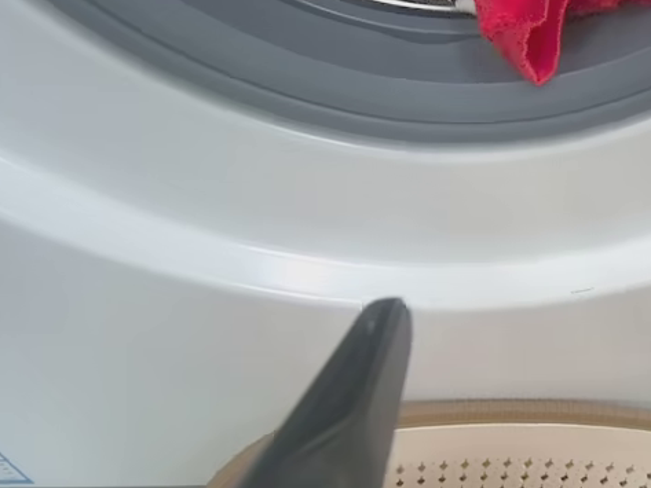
Q: Please tell me the depth of the spot at (14, 109) as seen from the camera. No need to be exact.
A: about 244 mm
Q: Please tell me the depth of the spot at (494, 259) as seen from the camera. No need to be exact.
A: about 277 mm
Q: Please tell me the depth of the spot at (120, 408) as seen from the camera. No need to be exact.
A: about 365 mm
Q: Please tell me the depth of the spot at (567, 139) as seen from the camera. No need to be exact.
A: about 232 mm
Q: Please tell me the depth of the spot at (526, 206) as seen from the camera. No need to be exact.
A: about 256 mm
Q: Please tell me the depth of the spot at (189, 217) as seen from the camera. No need to be exact.
A: about 274 mm
Q: How much distance separates the camera from the spot at (424, 476)? No need to be exact.
A: about 374 mm
Q: Next, the distance between the spot at (189, 217) and the spot at (424, 476). No need to be exact.
A: about 198 mm
